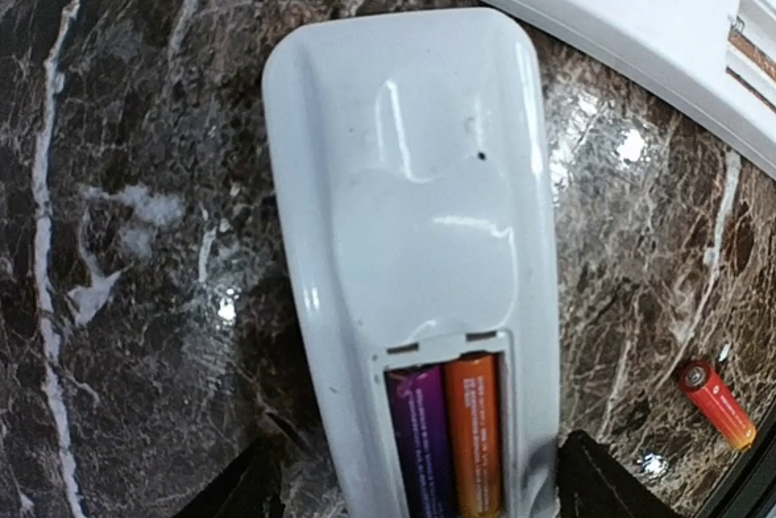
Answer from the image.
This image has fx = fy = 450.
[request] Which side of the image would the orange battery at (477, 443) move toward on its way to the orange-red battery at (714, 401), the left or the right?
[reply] right
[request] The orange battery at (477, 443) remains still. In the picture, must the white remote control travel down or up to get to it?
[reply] down
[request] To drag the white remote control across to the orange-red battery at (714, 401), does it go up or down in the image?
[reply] down
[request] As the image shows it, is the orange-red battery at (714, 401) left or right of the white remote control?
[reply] right
